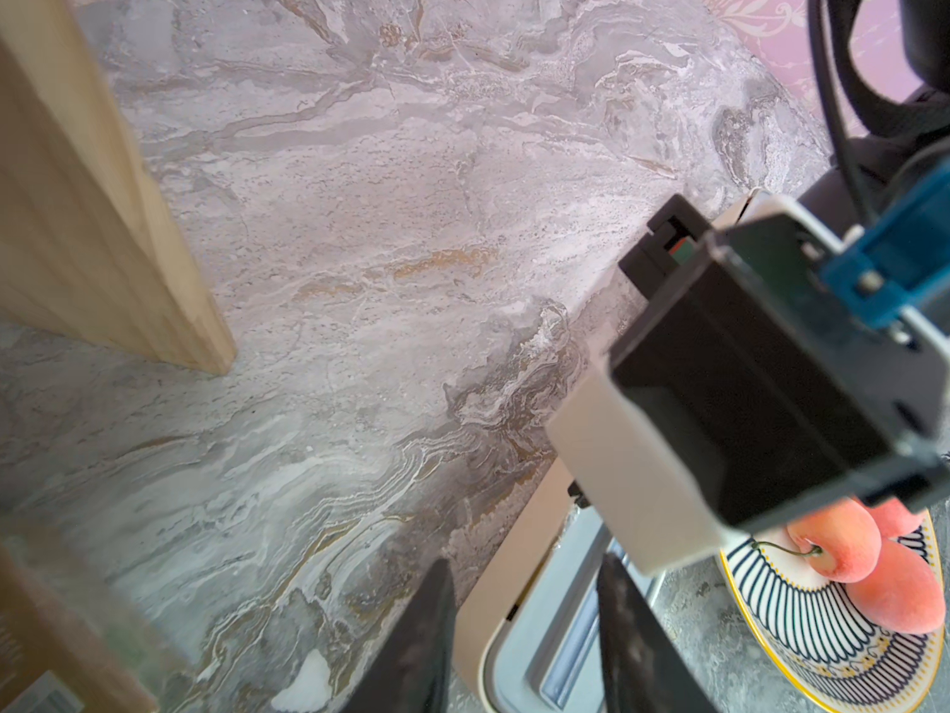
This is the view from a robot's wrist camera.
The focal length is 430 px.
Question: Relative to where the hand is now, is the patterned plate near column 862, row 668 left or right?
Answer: Right

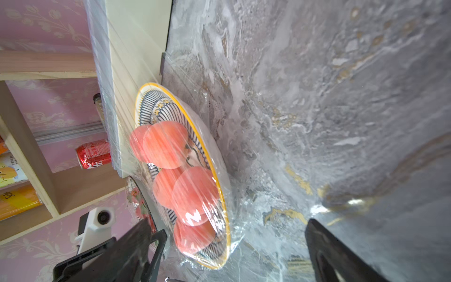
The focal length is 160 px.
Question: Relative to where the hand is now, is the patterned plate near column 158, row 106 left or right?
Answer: Left

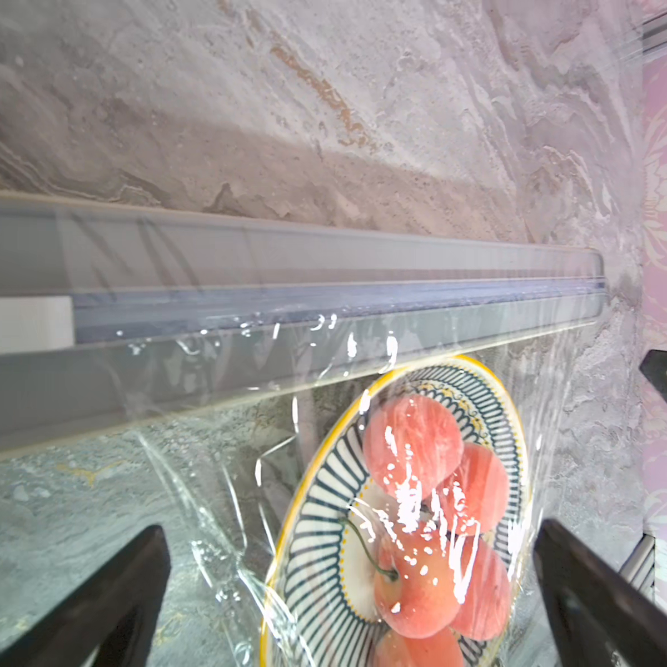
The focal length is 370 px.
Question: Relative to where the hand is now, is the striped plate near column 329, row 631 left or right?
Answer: Left

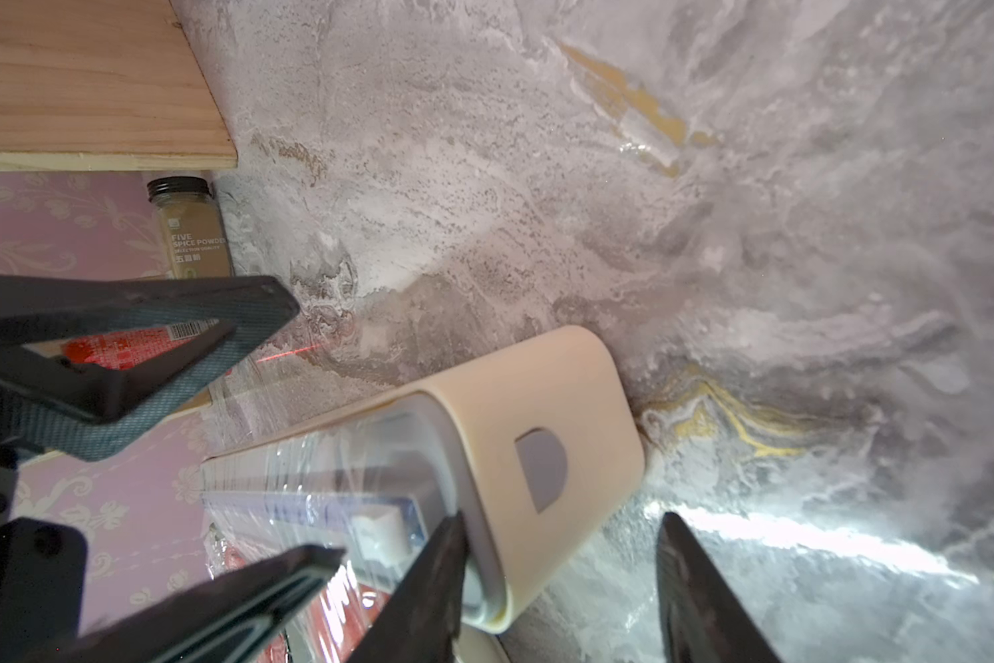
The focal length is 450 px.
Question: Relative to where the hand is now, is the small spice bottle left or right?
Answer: Left

